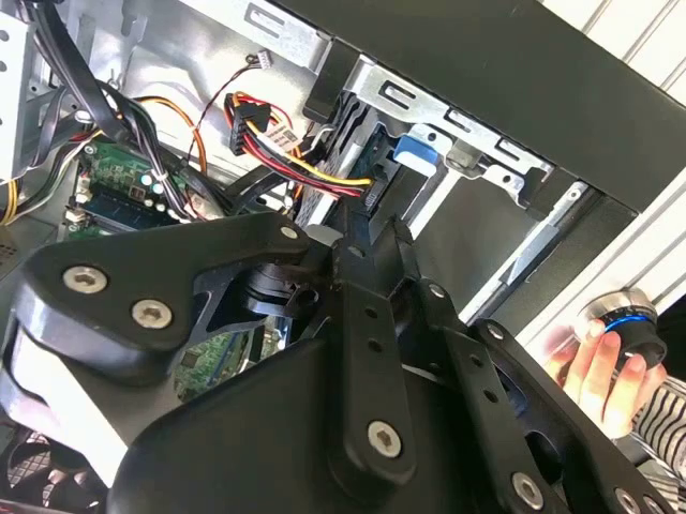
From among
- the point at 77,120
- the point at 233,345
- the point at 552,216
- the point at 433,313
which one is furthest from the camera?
the point at 233,345

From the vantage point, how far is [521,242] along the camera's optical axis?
0.577 ft

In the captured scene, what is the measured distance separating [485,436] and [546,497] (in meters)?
0.01

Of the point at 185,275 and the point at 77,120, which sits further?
the point at 77,120

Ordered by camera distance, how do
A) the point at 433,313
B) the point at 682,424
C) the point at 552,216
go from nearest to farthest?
1. the point at 433,313
2. the point at 552,216
3. the point at 682,424

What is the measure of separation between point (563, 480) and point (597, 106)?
4.51 inches

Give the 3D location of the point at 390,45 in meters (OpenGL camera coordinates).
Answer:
(0.015, 0.063, -0.127)

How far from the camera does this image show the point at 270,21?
0.415ft

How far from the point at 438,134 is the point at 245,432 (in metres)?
0.13

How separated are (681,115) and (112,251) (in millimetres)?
174

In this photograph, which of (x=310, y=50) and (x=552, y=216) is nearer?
(x=310, y=50)

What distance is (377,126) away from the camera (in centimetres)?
16.9

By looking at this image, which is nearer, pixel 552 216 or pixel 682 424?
pixel 552 216

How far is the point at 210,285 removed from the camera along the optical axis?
89 mm

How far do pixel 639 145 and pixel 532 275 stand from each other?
0.06m

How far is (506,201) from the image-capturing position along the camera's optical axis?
0.23 meters

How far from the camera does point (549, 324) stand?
0.43 m

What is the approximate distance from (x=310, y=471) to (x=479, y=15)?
127 millimetres

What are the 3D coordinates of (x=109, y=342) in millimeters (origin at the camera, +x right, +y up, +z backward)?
(-34, -13, -63)

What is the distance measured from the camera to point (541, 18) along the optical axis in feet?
0.40

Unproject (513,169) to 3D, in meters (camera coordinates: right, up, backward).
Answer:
(0.068, 0.033, -0.166)

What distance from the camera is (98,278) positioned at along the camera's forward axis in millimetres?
70

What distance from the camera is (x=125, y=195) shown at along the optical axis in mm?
320
